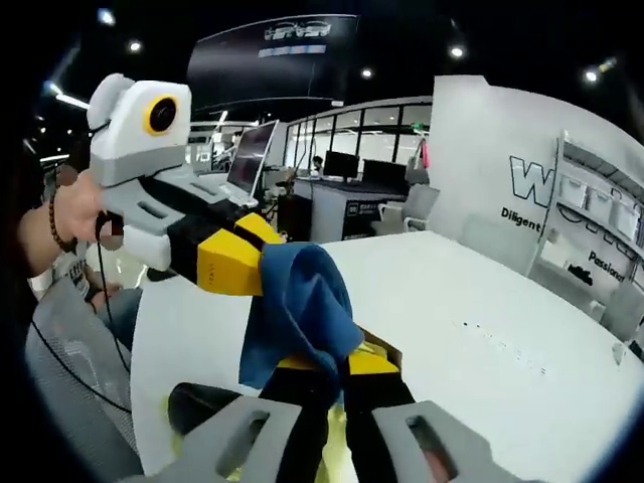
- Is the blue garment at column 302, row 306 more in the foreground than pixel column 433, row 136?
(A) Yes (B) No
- A
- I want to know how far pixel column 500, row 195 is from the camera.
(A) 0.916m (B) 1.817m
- B
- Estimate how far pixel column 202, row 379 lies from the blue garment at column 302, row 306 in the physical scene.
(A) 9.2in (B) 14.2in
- A
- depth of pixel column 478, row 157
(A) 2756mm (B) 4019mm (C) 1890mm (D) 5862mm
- C
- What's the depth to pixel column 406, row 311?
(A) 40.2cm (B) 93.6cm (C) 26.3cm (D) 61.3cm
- A
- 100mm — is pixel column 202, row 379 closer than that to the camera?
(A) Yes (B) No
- B
